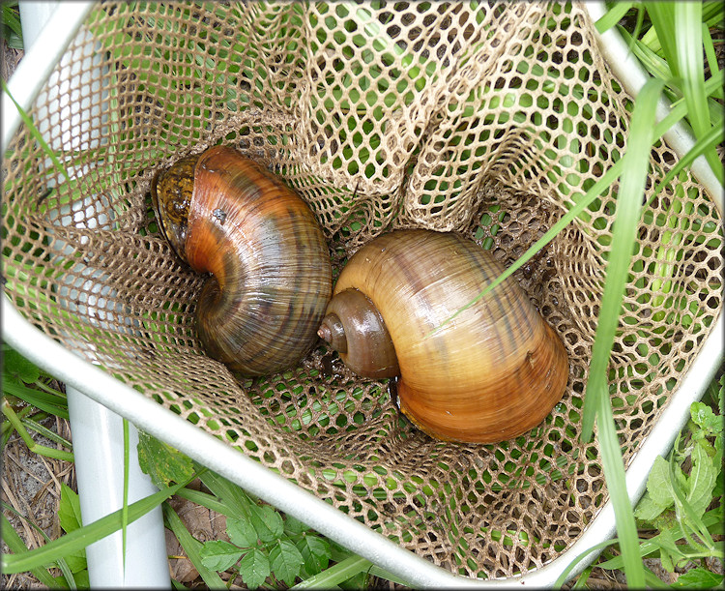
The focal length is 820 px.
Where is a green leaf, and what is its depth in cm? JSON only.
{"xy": [162, 461], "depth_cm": 26.1}
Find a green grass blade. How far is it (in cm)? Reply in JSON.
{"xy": [620, 247], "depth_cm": 21.9}
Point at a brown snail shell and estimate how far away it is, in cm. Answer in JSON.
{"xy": [457, 356], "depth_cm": 24.9}
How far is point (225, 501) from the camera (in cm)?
28.1
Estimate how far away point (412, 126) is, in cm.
24.4
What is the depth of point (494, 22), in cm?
23.7
